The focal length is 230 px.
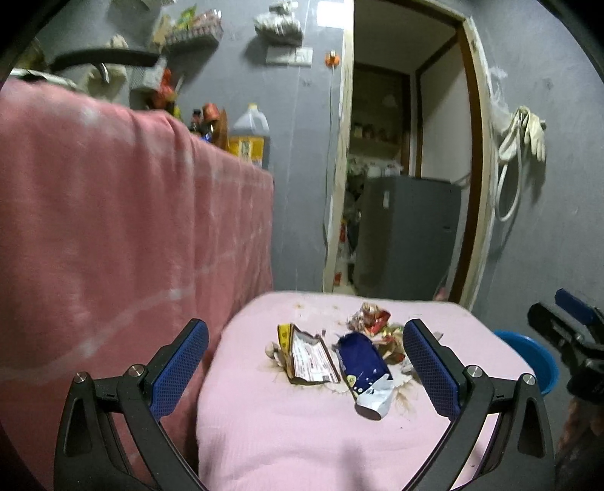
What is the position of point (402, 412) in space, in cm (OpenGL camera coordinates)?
(9.7, -15.4, -17.3)

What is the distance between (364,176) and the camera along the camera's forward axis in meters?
1.826

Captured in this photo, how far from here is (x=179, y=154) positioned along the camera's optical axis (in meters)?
0.141

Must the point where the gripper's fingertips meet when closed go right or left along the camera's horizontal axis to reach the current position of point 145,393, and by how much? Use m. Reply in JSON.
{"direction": "left", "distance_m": 0.054}

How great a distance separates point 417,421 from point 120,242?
0.906ft

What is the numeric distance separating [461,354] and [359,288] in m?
1.360

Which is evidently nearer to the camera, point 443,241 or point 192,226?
point 192,226

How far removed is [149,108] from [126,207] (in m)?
0.752

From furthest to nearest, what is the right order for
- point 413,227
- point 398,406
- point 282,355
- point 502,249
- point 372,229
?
point 372,229
point 413,227
point 502,249
point 282,355
point 398,406

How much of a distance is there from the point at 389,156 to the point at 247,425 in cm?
225.6

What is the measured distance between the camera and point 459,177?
1.194 meters

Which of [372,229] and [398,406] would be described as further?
[372,229]

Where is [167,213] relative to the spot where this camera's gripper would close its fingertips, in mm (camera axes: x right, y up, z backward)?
(-97, 64, -14)

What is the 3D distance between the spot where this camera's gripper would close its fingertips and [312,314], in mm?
245

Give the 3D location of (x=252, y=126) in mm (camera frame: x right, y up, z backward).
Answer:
(-164, 413, -650)

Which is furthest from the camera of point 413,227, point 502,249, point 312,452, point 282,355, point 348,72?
point 413,227

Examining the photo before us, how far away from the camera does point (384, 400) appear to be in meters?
0.174

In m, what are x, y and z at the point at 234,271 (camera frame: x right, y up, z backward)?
(-0.114, -0.028, -0.374)

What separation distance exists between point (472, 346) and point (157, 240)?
42.5 centimetres

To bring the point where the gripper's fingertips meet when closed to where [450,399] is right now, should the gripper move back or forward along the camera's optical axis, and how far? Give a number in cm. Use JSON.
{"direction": "back", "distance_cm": 7.4}

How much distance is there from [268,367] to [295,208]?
0.626m

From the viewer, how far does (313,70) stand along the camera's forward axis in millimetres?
654

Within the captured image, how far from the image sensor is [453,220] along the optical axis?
119.3cm

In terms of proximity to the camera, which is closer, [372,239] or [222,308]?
[222,308]

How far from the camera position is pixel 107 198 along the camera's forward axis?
84mm

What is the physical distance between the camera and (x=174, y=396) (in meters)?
0.067

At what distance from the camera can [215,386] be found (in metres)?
0.203
